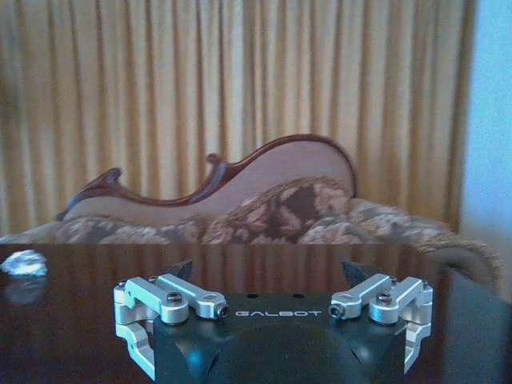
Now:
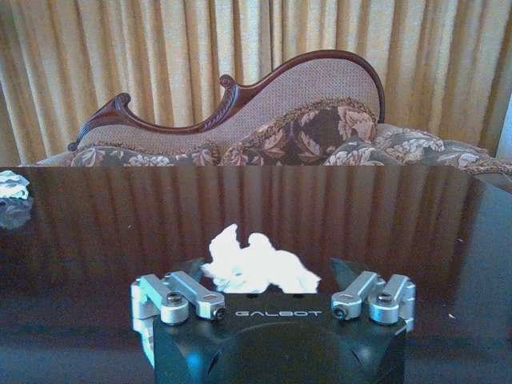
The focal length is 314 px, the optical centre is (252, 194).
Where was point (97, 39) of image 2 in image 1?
[94, 119]
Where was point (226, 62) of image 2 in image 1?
[213, 141]
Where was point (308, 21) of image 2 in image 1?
[286, 108]
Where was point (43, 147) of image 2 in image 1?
[29, 218]
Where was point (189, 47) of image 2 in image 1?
[179, 128]
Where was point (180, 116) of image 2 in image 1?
[167, 190]
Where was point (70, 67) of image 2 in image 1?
[65, 142]
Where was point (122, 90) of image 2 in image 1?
[114, 165]
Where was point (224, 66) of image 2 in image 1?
[210, 145]
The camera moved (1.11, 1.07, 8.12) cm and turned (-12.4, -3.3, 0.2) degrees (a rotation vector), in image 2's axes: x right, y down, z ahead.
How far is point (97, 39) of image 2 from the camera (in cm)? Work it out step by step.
In image 1: (94, 119)
Lens distortion: small
With the camera's turn undone = (94, 119) rotated by (12.4, 3.3, -0.2) degrees = (104, 46)
Parallax in x = 104 - 97 = 7 px, too small to triangulate
Depth: about 204.8 cm
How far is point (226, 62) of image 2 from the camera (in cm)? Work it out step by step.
In image 1: (213, 141)
Lens distortion: small
With the camera's turn undone = (213, 141) rotated by (12.4, 3.3, -0.2) degrees = (229, 68)
Parallax in y = 68 - 62 = 6 px, too small to triangulate
Depth: about 202.8 cm
